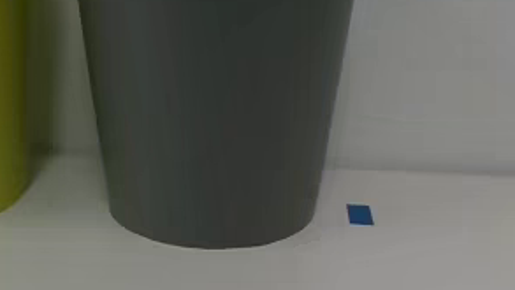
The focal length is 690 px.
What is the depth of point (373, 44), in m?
0.598
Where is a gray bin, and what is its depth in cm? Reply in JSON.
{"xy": [215, 48], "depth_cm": 40.2}
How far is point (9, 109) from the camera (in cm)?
47.4
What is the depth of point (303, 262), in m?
0.466
